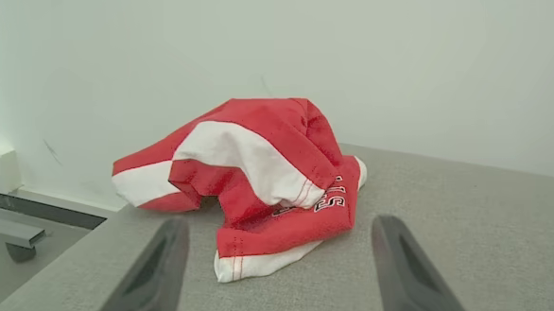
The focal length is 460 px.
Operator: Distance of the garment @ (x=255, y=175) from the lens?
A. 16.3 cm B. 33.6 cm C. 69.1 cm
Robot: B. 33.6 cm
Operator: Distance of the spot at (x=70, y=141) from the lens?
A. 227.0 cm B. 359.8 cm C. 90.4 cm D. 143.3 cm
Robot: C. 90.4 cm
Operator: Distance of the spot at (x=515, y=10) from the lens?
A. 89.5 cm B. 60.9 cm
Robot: B. 60.9 cm
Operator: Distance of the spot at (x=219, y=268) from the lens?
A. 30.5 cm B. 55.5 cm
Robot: A. 30.5 cm
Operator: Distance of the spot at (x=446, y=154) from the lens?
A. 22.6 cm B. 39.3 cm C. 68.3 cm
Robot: C. 68.3 cm
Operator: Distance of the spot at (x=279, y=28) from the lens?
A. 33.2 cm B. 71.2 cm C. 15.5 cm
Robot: B. 71.2 cm
